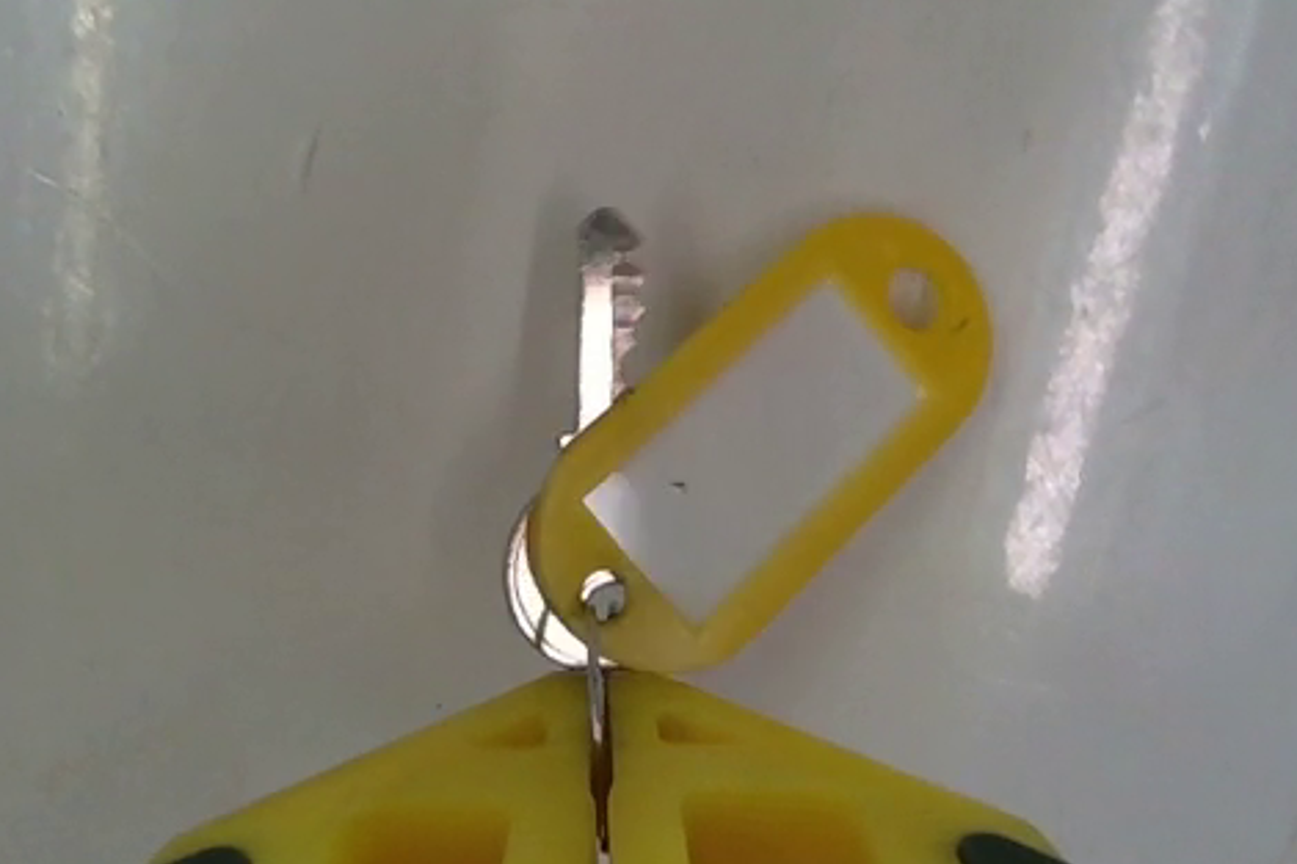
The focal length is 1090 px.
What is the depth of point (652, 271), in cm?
10.5
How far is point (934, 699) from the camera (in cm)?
11.3
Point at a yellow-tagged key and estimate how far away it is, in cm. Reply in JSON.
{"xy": [735, 467], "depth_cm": 9.5}
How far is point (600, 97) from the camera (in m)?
0.102
